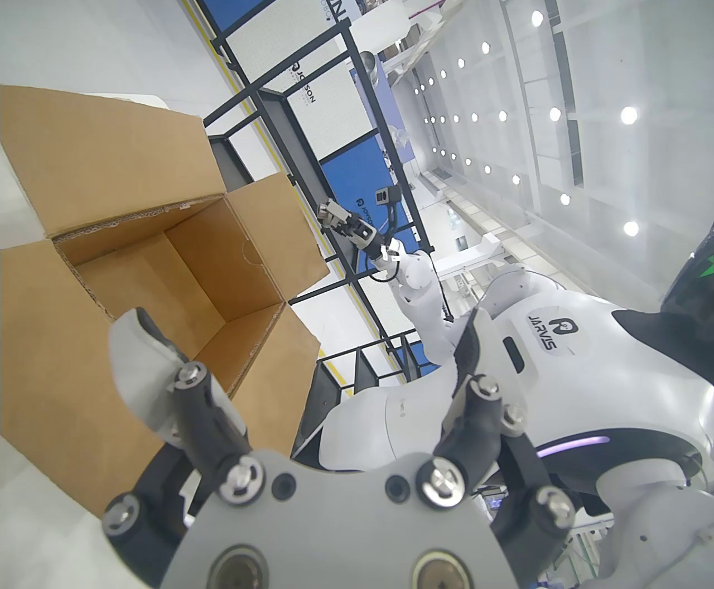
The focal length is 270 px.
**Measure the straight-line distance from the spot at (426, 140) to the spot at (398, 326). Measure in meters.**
5.068 m or so.

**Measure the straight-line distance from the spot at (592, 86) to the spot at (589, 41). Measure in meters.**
0.570 m or so.

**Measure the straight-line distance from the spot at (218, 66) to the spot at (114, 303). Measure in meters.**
2.989 m or so.

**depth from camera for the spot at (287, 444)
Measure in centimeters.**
36.6 cm from the camera.

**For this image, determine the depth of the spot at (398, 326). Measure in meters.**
I'd say 3.891 m.

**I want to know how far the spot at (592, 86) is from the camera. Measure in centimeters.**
I'd estimate 330.6 cm.

